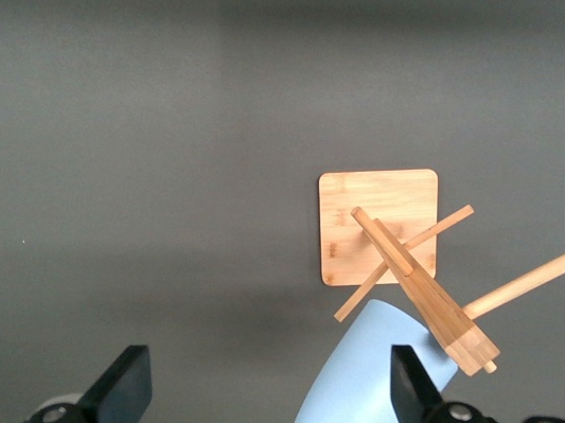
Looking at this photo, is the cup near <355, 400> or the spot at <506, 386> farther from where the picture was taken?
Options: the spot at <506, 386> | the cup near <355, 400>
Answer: the spot at <506, 386>
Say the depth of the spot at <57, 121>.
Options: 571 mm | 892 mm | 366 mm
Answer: 571 mm
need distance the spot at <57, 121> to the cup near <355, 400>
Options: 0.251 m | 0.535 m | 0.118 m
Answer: 0.535 m
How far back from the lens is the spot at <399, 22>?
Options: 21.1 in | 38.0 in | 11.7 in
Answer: 21.1 in
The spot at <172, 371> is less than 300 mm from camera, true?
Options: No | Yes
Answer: No
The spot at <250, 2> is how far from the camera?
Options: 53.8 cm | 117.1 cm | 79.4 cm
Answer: 53.8 cm
